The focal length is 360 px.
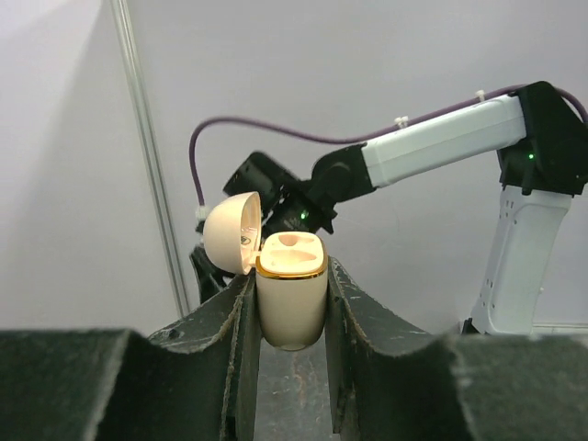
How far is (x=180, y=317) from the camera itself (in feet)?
3.387

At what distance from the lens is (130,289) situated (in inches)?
34.56

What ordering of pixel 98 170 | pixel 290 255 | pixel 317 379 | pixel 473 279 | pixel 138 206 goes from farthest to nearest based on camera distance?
pixel 138 206
pixel 98 170
pixel 473 279
pixel 317 379
pixel 290 255

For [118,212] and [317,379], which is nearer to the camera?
[317,379]

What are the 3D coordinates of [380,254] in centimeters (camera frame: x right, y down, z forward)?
(18.4, 7.2, 81.5)

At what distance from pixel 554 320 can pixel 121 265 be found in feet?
3.146

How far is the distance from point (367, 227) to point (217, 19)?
58.6 cm

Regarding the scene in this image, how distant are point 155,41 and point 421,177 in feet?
2.348

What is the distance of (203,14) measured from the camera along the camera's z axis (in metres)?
0.825

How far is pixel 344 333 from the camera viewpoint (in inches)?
3.28

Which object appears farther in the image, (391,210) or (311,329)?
(391,210)

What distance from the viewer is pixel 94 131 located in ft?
2.668

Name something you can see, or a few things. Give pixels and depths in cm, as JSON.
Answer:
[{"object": "open charging case", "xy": [290, 299], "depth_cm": 10.4}]

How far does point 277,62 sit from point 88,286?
64.2 centimetres

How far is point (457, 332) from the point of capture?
2.619ft

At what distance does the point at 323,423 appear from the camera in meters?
0.560

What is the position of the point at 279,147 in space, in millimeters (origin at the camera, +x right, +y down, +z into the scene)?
(-46, -175, 845)

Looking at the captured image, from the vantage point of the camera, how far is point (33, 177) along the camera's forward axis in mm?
703
